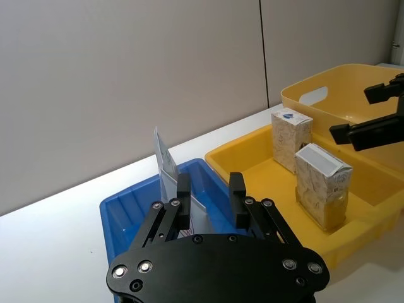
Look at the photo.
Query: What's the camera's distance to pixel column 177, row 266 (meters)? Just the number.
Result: 0.104
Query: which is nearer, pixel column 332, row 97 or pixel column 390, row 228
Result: pixel column 390, row 228
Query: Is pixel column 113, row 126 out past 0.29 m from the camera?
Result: yes
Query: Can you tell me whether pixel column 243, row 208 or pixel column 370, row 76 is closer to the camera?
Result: pixel column 243, row 208
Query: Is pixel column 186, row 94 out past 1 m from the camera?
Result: no
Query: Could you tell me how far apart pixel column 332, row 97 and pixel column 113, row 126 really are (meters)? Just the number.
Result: 0.468
